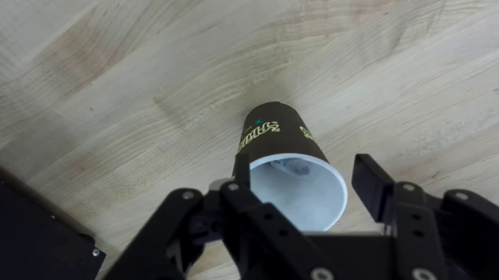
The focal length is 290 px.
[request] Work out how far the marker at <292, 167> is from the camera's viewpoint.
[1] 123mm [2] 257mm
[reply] [2] 257mm
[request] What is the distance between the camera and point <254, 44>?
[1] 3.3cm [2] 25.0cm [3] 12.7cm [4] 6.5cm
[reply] [2] 25.0cm
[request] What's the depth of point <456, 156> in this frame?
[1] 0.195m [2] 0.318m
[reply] [2] 0.318m
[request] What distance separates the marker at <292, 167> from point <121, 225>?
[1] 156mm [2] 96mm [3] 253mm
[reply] [3] 253mm
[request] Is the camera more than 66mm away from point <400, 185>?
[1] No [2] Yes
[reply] [2] Yes
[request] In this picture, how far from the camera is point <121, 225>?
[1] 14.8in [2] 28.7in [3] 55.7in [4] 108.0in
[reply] [1] 14.8in
